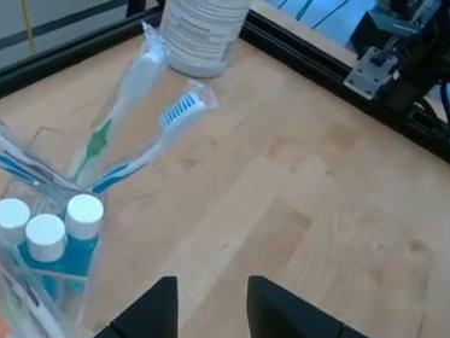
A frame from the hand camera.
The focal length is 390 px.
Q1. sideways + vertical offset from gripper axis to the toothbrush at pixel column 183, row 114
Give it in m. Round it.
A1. The gripper should go 0.01 meters to the left and 0.04 meters up.

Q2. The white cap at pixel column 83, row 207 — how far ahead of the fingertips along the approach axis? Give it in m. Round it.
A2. I'd say 0.13 meters.

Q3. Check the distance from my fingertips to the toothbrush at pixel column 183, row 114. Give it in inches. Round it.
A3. My estimate: 5 inches.

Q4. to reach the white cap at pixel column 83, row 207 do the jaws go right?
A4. no

